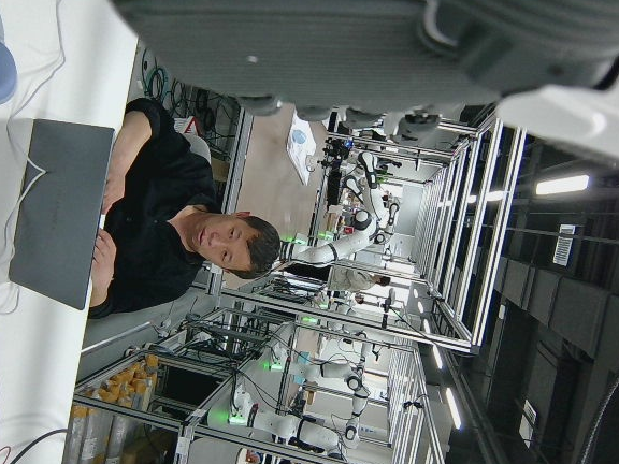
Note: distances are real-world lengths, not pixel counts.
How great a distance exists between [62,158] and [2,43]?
0.200 meters

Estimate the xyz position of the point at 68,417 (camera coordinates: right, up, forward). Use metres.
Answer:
(-0.523, -0.402, 1.087)

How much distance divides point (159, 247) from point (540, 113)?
1239 mm

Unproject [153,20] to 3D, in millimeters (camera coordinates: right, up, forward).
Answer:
(-29, 39, 91)

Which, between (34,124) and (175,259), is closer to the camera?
(34,124)

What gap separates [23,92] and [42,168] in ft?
0.436

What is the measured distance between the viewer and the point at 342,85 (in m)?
0.104

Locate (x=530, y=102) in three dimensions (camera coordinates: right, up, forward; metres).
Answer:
(0.041, 0.024, 0.091)

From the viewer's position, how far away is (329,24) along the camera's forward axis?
0.085 m

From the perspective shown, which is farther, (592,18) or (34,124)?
(34,124)

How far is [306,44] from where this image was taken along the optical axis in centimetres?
9.1

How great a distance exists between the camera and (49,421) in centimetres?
104.6

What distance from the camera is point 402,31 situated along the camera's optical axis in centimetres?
8.6

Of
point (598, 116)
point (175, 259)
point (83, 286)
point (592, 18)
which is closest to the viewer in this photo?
point (592, 18)

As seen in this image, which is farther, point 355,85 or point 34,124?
point 34,124

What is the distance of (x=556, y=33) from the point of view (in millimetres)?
73

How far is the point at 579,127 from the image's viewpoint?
0.094 m

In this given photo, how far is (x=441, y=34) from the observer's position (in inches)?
3.31

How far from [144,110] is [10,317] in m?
0.542

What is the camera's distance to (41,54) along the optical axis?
2.902ft

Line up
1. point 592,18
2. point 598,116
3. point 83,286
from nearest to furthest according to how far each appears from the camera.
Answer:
point 592,18 < point 598,116 < point 83,286

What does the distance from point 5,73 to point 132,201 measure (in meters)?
0.460

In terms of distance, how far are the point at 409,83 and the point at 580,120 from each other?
33 millimetres
